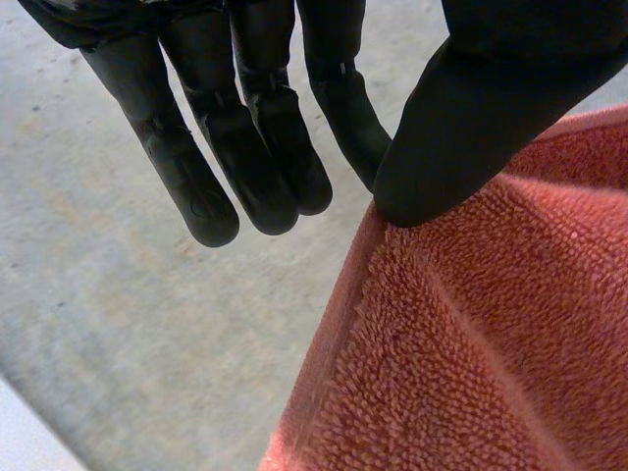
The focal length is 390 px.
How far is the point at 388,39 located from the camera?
0.732m

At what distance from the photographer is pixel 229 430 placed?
60.1 centimetres

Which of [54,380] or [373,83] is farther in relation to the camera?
[373,83]

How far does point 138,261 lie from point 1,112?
331mm

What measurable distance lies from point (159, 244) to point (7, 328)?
0.254 metres

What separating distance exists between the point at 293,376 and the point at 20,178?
1.782 feet

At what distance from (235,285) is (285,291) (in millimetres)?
81

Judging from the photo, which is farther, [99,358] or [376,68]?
[376,68]

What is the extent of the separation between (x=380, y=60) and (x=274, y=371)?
0.592 m

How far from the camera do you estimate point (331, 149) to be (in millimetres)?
687

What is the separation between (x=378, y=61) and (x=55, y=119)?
0.573 metres

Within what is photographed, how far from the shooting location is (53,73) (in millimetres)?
640

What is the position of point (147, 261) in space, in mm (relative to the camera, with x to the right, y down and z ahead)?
(-270, 37, 619)

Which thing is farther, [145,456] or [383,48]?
[383,48]

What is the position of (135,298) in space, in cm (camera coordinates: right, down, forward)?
(-28.5, 9.5, 61.0)

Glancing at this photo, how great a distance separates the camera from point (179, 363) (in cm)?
60.5

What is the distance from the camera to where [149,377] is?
0.597 meters

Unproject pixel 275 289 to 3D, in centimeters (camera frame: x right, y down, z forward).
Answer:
(-6.6, 8.5, 64.0)

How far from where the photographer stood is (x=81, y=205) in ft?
2.026

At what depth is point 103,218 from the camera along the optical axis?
61.9 cm

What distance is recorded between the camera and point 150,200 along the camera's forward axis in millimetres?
633
